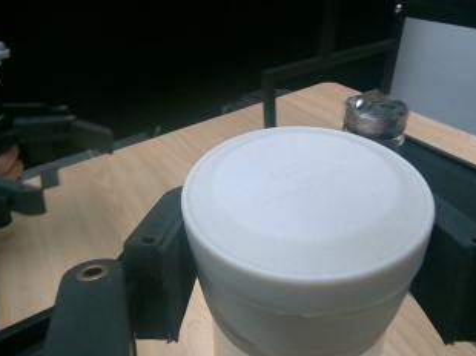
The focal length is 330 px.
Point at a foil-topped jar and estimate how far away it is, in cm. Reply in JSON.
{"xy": [376, 114], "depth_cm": 28.5}
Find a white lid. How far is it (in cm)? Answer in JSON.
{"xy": [309, 204], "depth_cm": 6.9}
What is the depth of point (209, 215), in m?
0.068
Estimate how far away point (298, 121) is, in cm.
56.1
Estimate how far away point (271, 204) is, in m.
0.069
